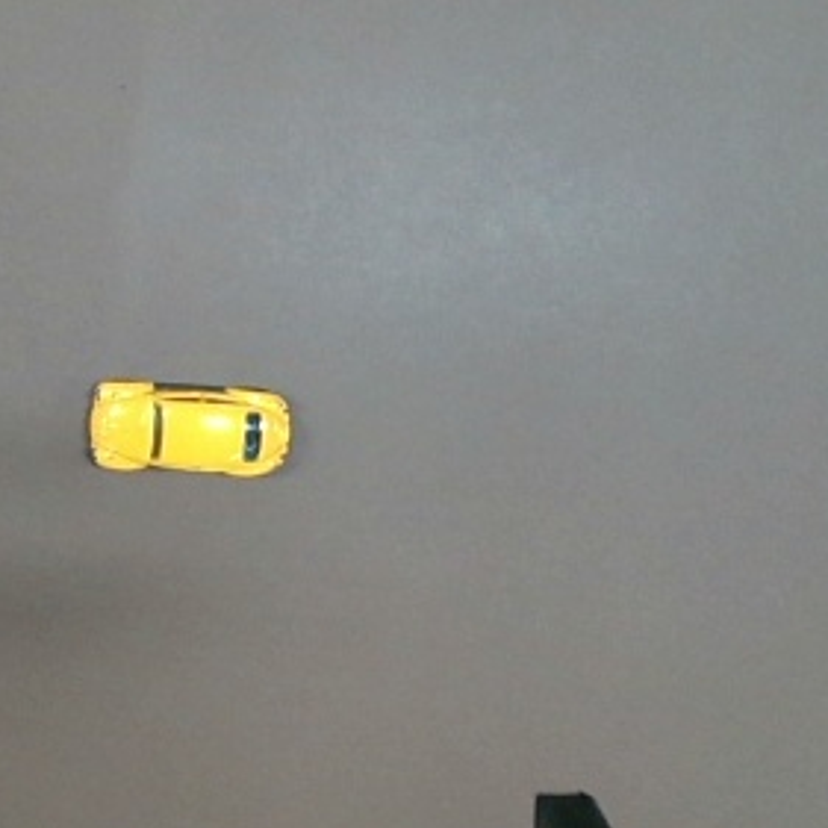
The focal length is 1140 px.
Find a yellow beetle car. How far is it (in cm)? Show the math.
Location: (228, 431)
Endpoints: (89, 423), (289, 434)
Size in the image = √((289 − 89)² + (434 − 423)²) = 200 px
Actual size ≈ 10.3 cm
Distance from the camera = focal length × actual size / size in the image = 1140 × 10.3 / 200 = 58.7 cm
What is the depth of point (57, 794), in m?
0.634
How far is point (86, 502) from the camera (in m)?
0.621
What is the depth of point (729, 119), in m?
0.615
